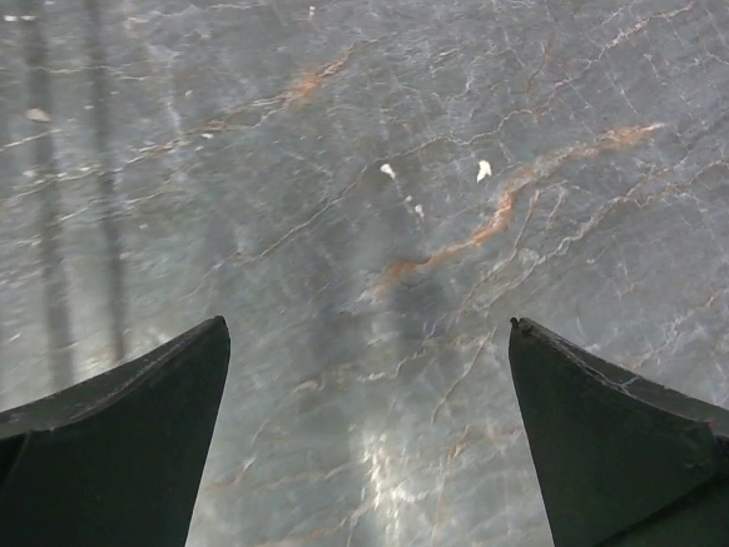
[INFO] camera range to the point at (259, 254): 0.227 m
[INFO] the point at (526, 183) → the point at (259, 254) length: 0.134 m
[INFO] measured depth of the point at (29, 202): 0.220 m
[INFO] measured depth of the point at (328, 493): 0.222 m
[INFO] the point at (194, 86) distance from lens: 0.230 m
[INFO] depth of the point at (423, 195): 0.236 m
